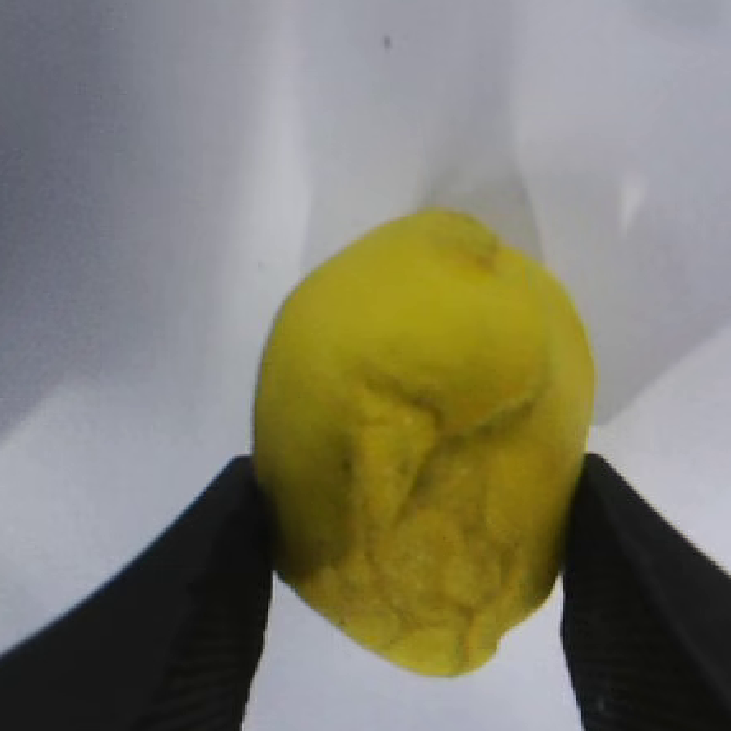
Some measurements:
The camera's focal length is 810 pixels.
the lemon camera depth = 0.101 m
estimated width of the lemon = 0.045 m
